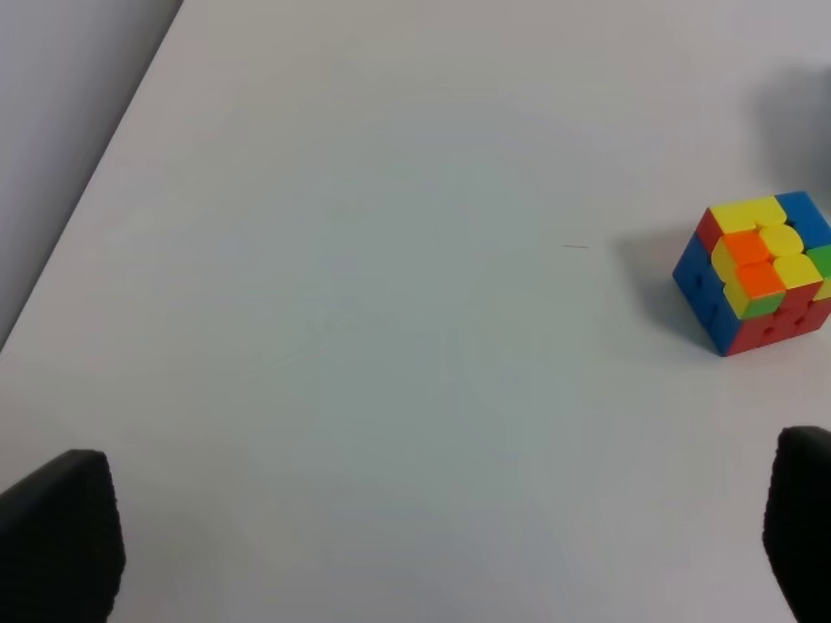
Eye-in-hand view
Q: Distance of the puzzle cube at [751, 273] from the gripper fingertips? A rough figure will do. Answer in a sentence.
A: Right now, the puzzle cube at [751, 273] is 0.30 meters from the gripper tips.
